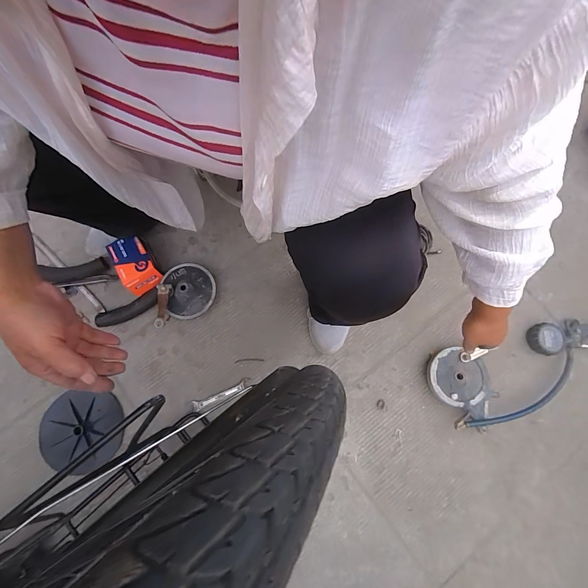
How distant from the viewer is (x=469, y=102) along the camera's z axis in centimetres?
19.3

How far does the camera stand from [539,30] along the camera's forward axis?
159 millimetres

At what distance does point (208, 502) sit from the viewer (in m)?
0.08

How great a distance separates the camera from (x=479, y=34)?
0.16 meters

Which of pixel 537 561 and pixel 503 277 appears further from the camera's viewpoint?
pixel 537 561

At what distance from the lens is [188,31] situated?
0.627 feet

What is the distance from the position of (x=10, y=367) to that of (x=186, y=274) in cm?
45.0

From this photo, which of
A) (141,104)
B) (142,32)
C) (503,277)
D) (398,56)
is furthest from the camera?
(503,277)

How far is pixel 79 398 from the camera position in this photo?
2.242ft

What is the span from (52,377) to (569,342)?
95.8 centimetres

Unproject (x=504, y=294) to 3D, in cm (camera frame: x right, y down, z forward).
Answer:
(26.5, 0.0, 39.4)

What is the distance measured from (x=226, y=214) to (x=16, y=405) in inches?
24.77

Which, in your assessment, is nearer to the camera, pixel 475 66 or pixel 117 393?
pixel 475 66

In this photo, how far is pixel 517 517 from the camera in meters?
0.65

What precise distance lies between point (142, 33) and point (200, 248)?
2.020 ft

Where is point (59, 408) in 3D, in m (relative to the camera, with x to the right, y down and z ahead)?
(-0.508, 0.248, 0.679)

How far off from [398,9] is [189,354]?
27.60 inches

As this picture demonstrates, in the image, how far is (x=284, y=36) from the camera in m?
0.14

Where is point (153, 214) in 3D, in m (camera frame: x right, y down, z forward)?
(-0.202, -0.114, 0.449)

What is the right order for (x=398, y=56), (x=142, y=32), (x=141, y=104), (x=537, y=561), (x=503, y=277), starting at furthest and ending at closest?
1. (x=537, y=561)
2. (x=503, y=277)
3. (x=141, y=104)
4. (x=142, y=32)
5. (x=398, y=56)

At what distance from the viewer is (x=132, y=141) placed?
28.7 centimetres

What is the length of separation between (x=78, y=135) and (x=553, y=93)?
36.2 centimetres

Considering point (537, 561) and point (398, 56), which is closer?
point (398, 56)
